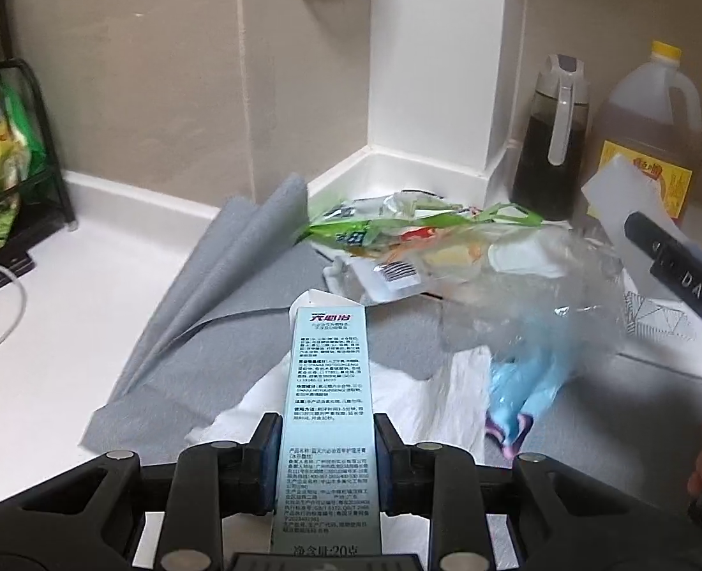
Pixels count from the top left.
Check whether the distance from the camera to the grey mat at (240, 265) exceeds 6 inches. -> yes
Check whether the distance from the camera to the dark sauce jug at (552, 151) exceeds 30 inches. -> no
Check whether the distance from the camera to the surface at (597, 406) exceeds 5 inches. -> yes
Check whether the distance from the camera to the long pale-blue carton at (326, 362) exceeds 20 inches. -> no
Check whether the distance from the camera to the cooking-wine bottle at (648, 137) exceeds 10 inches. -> yes
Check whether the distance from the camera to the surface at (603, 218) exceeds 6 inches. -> yes
